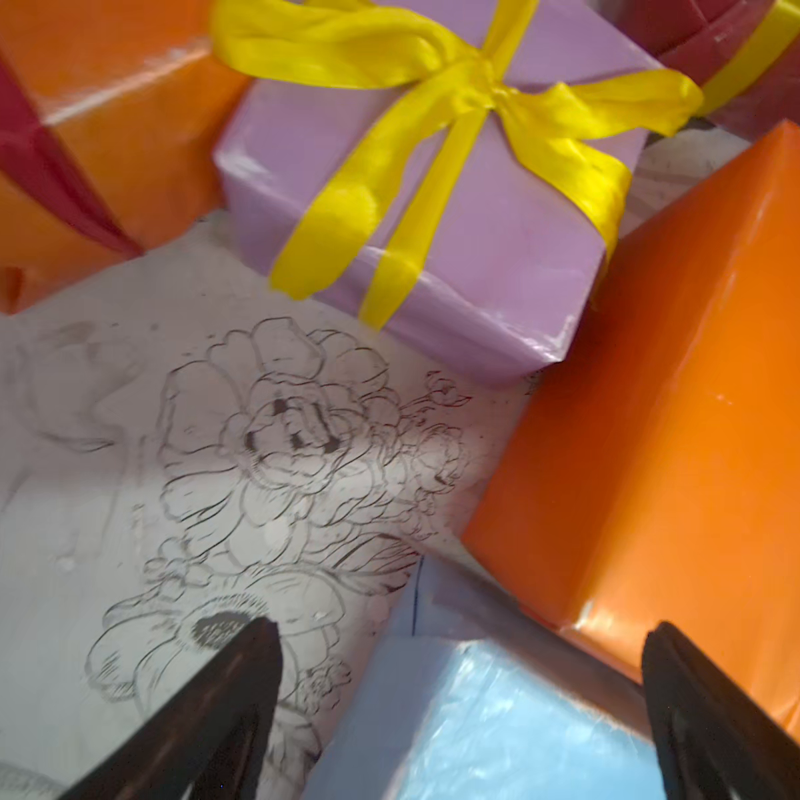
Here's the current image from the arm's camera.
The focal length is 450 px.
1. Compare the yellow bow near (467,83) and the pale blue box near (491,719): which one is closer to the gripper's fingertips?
The pale blue box
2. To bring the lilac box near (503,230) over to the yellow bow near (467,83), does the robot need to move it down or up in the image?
Up
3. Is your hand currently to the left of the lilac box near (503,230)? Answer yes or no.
Yes
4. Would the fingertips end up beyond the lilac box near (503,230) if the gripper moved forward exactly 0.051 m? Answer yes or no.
No
